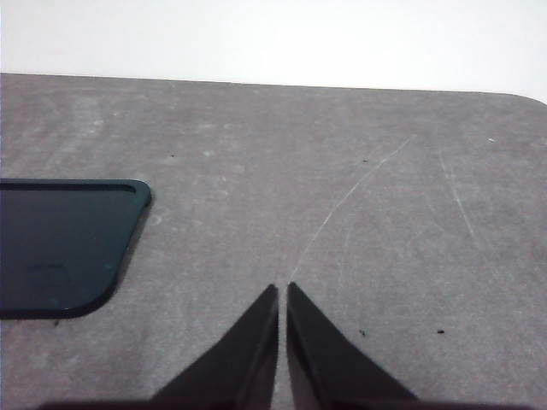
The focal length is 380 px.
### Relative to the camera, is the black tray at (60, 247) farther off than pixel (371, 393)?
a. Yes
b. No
a.

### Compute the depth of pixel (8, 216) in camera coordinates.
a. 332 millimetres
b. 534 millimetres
a.

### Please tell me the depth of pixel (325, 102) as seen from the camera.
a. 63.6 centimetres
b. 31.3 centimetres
a.

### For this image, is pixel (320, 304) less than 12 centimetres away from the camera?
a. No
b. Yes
a.

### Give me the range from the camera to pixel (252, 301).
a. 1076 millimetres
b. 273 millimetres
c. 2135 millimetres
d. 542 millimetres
b.

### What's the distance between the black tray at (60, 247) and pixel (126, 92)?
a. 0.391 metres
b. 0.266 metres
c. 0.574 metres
a.

